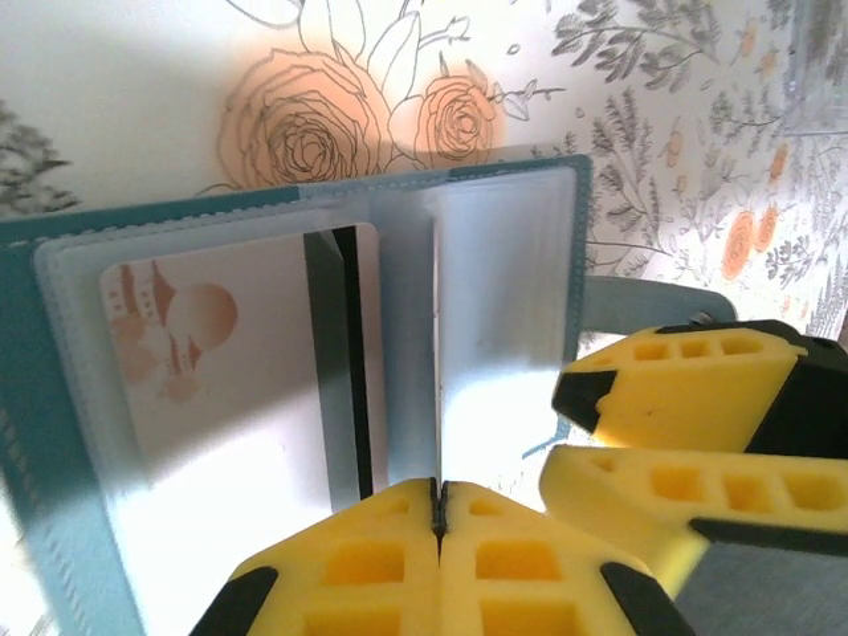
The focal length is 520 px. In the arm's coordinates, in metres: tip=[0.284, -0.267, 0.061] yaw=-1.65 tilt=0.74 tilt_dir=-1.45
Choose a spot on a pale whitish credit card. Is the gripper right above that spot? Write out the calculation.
Pale whitish credit card: at (220, 384)
Where the gripper would land: (330, 430)
Error right in the picture ~ -0.023 m
Error up in the picture ~ 0.019 m
Picture right, in the arm's axes = (cos(yaw), sin(yaw)) = (cos(-1.65), sin(-1.65)) = (-0.079, -0.997)
Picture up, in the arm's axes = (-sin(yaw), cos(yaw)) = (0.997, -0.079)
Move = error right * picture right + error up * picture up = -0.023 * (-0.079, -0.997) + 0.019 * (0.997, -0.079) = (0.021, 0.021) m
New position = tip + move = (0.284, -0.267) + (0.021, 0.021) = (0.305, -0.246) m
Distance to move = sqrt(0.021**2 + 0.021**2) = 0.030 m
Lined up (within 0.02 m)? 0.030 >= 0.02, so no
